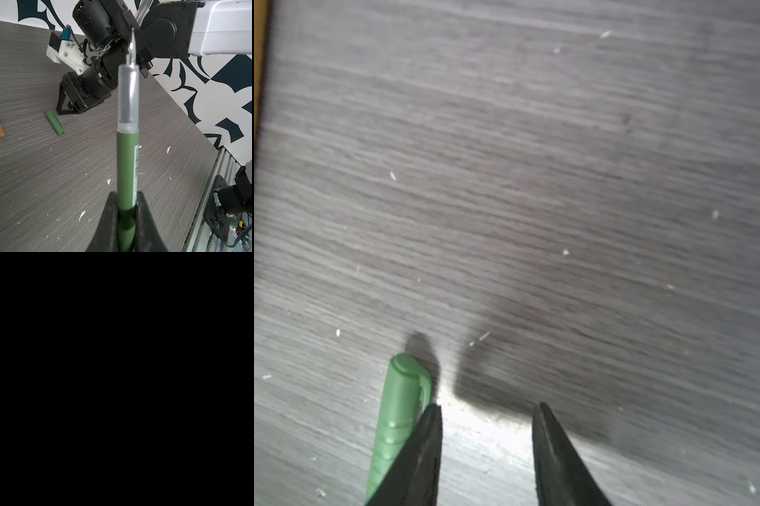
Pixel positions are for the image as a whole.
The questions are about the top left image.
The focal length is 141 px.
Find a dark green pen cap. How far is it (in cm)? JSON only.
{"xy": [55, 123], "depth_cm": 30.0}
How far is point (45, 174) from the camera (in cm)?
24.5
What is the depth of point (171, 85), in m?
0.75
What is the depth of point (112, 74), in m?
0.23
